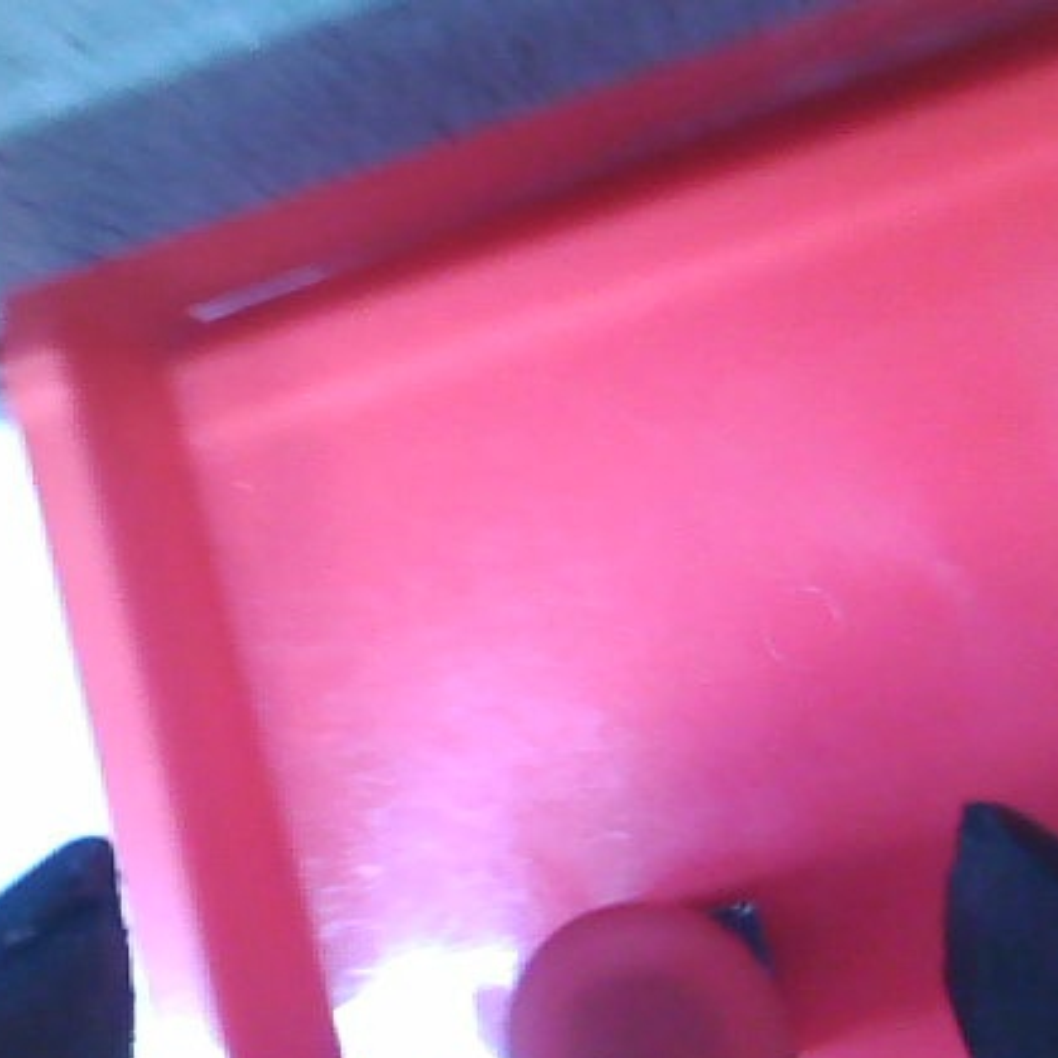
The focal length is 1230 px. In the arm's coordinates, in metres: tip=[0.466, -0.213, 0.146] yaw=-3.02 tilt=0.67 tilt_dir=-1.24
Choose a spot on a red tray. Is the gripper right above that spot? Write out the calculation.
Red tray: pixel (821, 481)
Spot straight below the gripper: (606, 924)
Offset right in the picture ≈ 0.038 m
Offset up in the picture ≈ 0.083 m
Picture right, in the arm's axes = (cos(yaw), sin(yaw)) = (cos(-3.02), sin(-3.02)) = (-0.993, -0.121)
Picture up, in the arm's axes = (-sin(yaw), cos(yaw)) = (0.121, -0.993)
Move = offset right × picture right + offset up × picture up = 0.038 × (-0.993, -0.121) + 0.083 × (0.121, -0.993) = (-0.028, -0.087) m
Target = tip + move = (0.466, -0.213) + (-0.028, -0.087) = (0.438, -0.300) m
Length of the move = √((-0.028)² + (-0.087)²) = 0.091 m
Lined up (within 0.02 m)? 0.091 ≥ 0.02, so no
